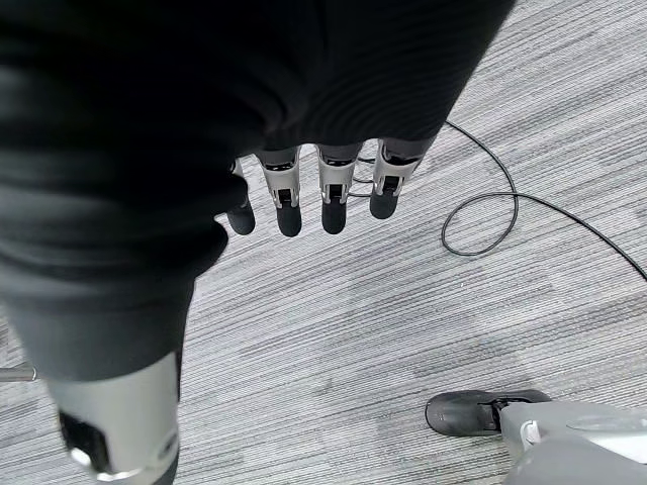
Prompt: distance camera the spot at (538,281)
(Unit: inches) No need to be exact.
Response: 22 inches

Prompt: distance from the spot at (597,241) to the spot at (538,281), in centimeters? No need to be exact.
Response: 11 centimeters

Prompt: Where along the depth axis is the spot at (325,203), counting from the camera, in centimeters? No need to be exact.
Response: 18 centimeters

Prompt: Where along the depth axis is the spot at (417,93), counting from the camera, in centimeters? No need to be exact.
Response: 8 centimeters

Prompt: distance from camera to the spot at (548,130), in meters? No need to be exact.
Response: 0.60 meters

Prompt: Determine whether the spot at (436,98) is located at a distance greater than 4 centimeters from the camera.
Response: yes

